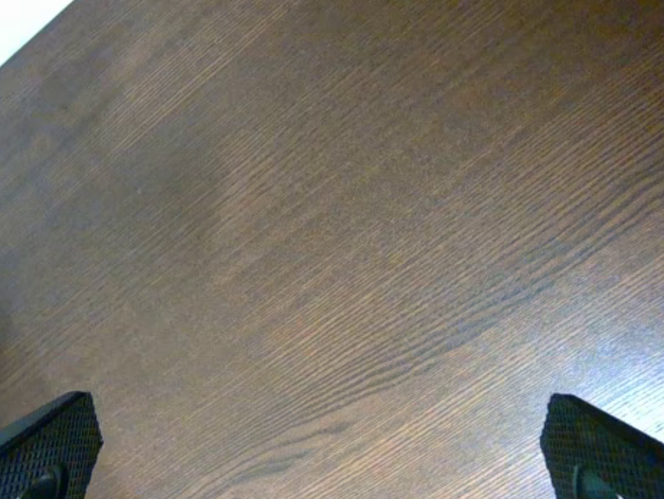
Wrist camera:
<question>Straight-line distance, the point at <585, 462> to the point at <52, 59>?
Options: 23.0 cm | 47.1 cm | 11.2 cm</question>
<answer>47.1 cm</answer>
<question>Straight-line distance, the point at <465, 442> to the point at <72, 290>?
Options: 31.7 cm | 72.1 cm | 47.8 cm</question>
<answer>31.7 cm</answer>
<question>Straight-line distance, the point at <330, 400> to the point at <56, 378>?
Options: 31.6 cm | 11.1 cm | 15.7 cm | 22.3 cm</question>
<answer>22.3 cm</answer>
